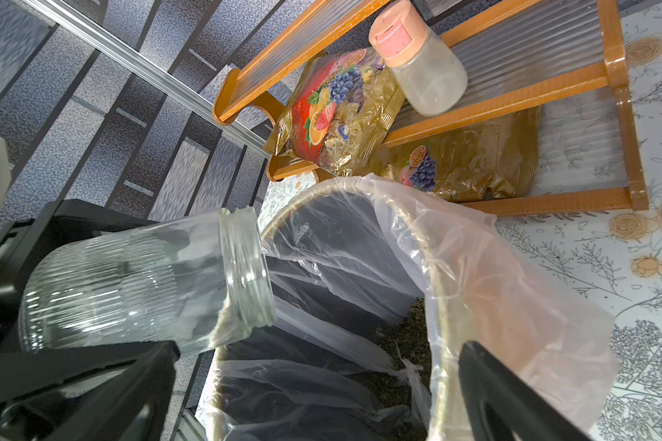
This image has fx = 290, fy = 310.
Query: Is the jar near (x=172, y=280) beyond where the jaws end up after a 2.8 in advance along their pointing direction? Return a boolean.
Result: False
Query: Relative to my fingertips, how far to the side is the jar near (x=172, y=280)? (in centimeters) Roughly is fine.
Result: 7 cm to the left.
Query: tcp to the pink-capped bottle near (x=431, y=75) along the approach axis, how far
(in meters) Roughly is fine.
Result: 0.26 m.
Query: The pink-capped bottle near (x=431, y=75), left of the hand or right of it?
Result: Right.
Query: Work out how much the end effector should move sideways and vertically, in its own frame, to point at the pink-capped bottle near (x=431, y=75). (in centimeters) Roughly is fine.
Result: 12 cm to the right, then 6 cm up.
